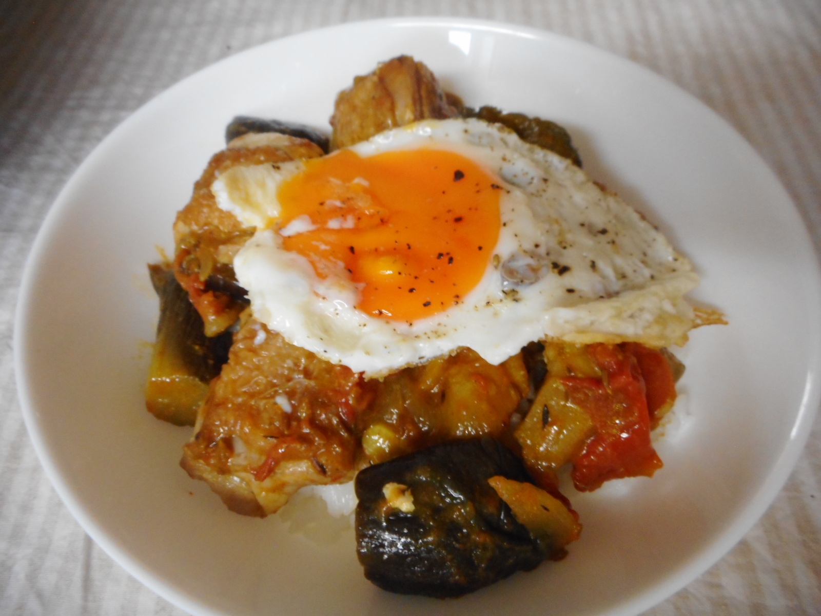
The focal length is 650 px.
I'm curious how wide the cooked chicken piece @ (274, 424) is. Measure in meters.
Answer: roughly 0.04 m
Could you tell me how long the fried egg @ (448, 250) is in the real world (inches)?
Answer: Around 4 in, longest side.
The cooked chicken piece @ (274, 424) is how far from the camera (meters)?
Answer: Somewhere near 0.14 m.
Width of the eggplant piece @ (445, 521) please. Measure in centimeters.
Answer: 3 cm
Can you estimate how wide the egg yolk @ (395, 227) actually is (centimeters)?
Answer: Close to 5 cm.
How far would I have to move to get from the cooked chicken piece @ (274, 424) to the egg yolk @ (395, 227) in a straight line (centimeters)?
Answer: Estimated: 5 cm.
